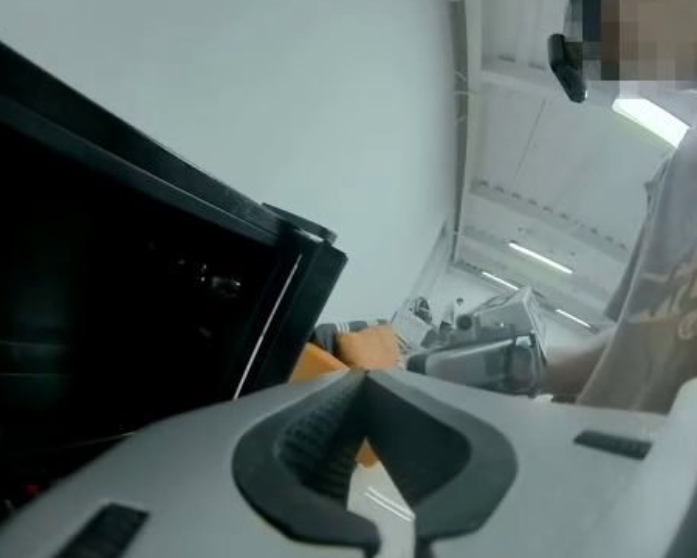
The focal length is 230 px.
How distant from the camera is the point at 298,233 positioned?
0.865ft

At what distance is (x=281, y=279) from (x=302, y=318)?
0.057 m

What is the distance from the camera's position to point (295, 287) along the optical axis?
27.8cm

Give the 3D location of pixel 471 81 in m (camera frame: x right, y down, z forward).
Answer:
(0.845, -1.371, 1.173)

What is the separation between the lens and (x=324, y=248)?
276 mm

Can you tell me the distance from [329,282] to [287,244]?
0.071 m

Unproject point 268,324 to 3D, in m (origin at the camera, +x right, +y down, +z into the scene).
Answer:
(-0.100, 0.058, 0.288)

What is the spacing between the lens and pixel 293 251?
0.888 feet

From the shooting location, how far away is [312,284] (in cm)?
28.5

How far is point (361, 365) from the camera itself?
1.358 m

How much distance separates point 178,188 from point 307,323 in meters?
0.211

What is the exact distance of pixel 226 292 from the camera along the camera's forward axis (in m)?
0.282

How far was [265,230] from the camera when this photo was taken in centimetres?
22.7

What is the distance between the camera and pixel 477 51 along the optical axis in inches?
37.43

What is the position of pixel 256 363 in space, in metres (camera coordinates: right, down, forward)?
(-0.123, 0.113, 0.297)

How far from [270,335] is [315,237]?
135 millimetres

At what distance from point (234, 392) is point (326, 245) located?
0.245 m
